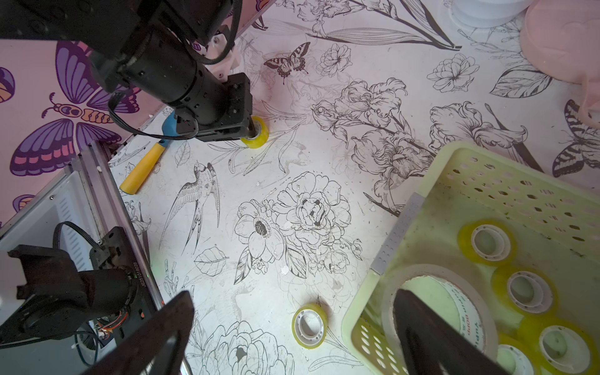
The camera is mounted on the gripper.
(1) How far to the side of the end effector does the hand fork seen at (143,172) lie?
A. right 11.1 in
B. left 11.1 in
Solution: B
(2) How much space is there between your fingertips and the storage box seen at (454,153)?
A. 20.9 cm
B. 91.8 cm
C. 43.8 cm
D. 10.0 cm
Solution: A
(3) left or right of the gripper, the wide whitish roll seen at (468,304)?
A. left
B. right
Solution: B
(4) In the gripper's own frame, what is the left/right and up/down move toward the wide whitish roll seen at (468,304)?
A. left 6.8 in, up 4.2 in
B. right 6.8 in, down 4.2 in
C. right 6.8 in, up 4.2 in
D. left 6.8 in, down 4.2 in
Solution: B
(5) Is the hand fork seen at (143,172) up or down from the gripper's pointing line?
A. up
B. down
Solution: B
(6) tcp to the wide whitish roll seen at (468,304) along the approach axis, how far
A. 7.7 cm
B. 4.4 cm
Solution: A
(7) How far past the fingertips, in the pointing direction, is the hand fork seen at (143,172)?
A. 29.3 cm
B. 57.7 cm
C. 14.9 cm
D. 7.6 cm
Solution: A
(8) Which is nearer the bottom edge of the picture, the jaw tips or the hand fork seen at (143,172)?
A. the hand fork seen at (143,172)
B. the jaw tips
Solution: B
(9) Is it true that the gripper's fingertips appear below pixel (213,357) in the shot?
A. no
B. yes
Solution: A
